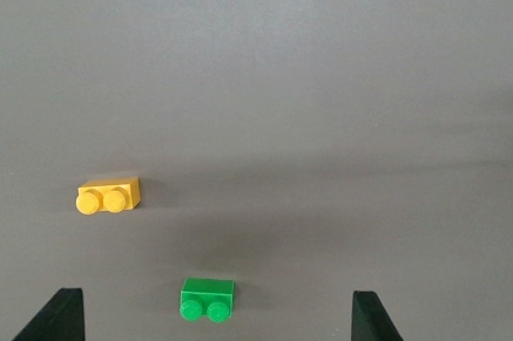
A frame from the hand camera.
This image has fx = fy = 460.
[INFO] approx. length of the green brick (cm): 7
